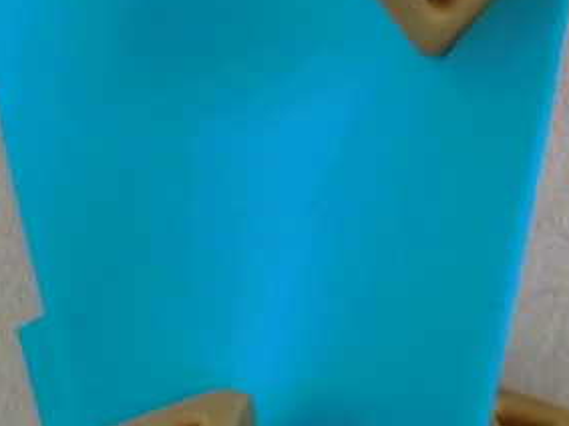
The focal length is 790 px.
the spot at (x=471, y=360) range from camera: 3 inches
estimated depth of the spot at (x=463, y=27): 3 inches
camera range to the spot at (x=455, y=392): 3 inches
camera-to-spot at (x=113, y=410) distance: 4 inches
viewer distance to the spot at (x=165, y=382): 4 inches
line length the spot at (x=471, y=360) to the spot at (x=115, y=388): 2 inches
